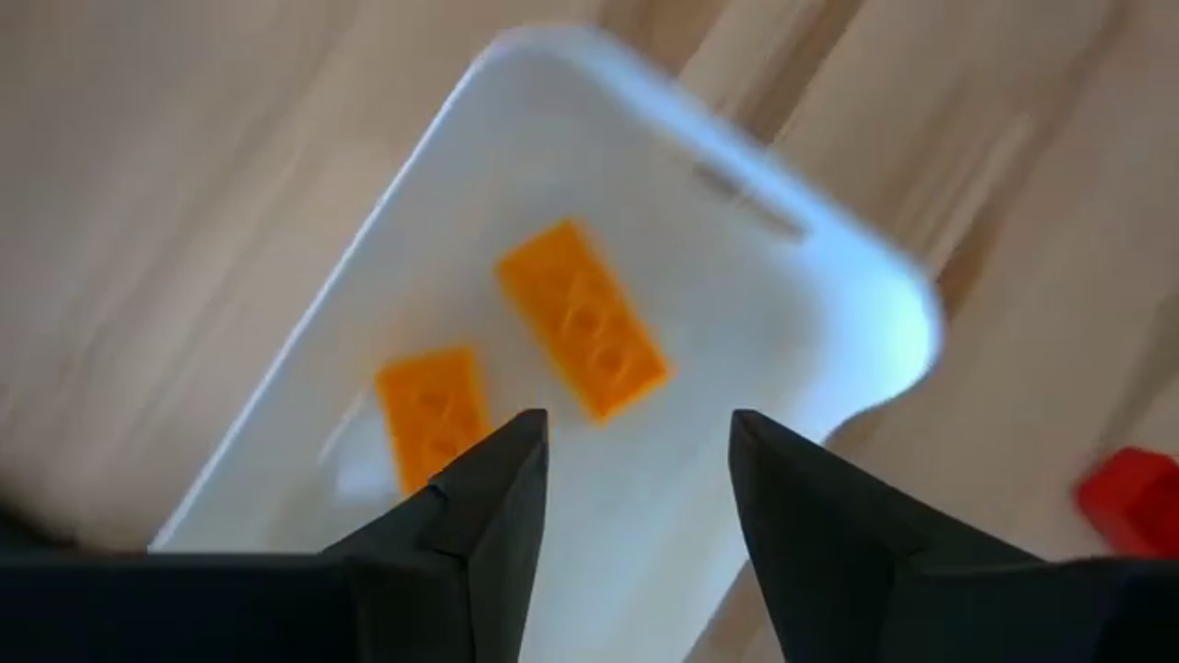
Looking at the small square yellow-orange studded brick at column 559, row 282, how wide is it?
0.032 m
What's the distance between the white tray at column 787, row 315 and the small square yellow-orange studded brick at column 559, row 282?
0.094 m
What would a ruler say the small square yellow-orange studded brick at column 559, row 282 is, lengthwise?
0.066 m
What's the distance from my viewpoint to the small square yellow-orange studded brick at column 559, row 282?
0.201 m
